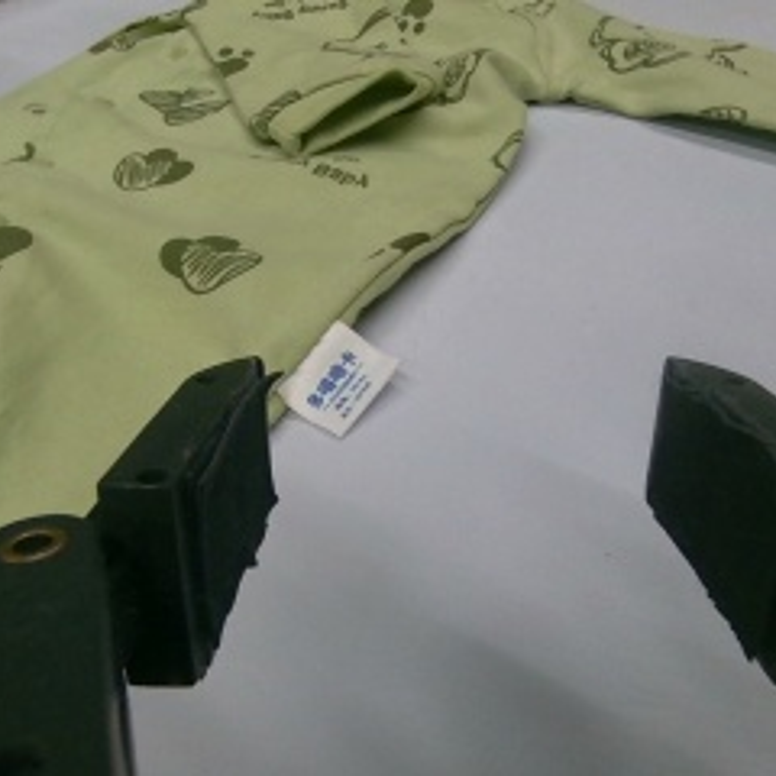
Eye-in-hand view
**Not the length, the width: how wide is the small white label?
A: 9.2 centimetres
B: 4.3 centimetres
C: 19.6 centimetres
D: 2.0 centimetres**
D: 2.0 centimetres

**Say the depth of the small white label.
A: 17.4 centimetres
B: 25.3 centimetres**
A: 17.4 centimetres

